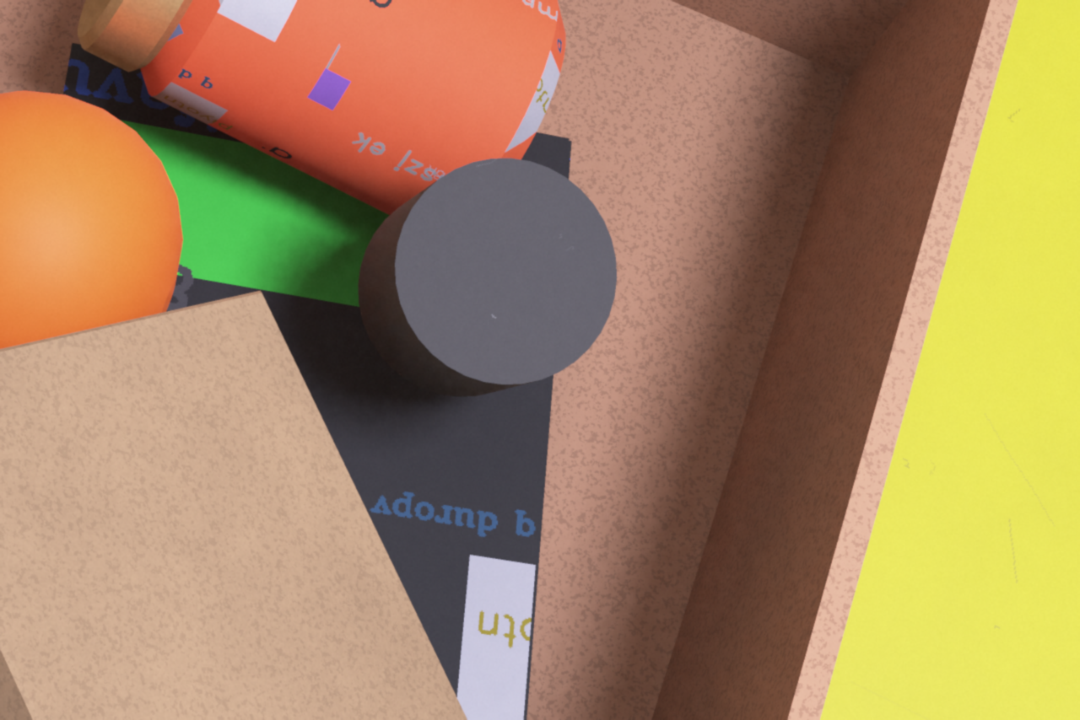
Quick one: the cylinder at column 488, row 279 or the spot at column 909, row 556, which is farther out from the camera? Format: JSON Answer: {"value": "spot at column 909, row 556"}
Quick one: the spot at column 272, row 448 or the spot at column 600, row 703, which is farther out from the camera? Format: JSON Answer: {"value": "spot at column 600, row 703"}
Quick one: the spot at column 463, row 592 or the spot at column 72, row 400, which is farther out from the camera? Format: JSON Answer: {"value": "spot at column 463, row 592"}
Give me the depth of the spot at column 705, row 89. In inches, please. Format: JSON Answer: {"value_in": 25.5}
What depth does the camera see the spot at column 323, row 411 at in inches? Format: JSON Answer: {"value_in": 22.5}
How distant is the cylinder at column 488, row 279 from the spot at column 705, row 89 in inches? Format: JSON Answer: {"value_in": 6.3}
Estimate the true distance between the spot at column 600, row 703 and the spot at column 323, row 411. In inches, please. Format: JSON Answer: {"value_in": 3.7}
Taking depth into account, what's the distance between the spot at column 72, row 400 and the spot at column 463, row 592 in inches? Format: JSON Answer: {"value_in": 5.4}
